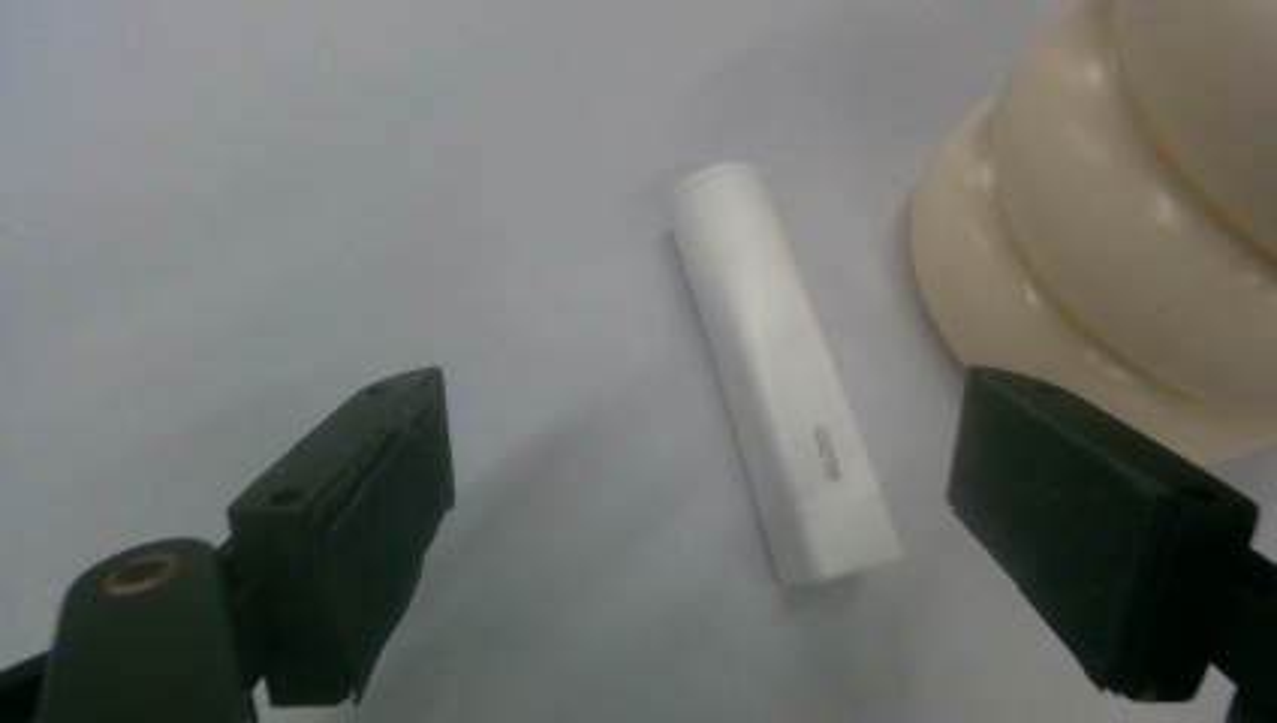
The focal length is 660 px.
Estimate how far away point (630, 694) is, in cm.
12.0
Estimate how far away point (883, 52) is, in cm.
20.7
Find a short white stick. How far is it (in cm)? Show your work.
Location: (784, 438)
Edges: (715, 166), (843, 577)
Apparent size = √((843 − 715)² + (577 − 166)²) = 430 px
True size ≈ 8.9 cm
Depth = focal length × true size / apparent size = 660 × 8.9 / 430 = 13.7 cm
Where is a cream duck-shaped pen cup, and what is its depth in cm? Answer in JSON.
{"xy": [1112, 227], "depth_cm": 11.3}
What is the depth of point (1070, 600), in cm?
7.5
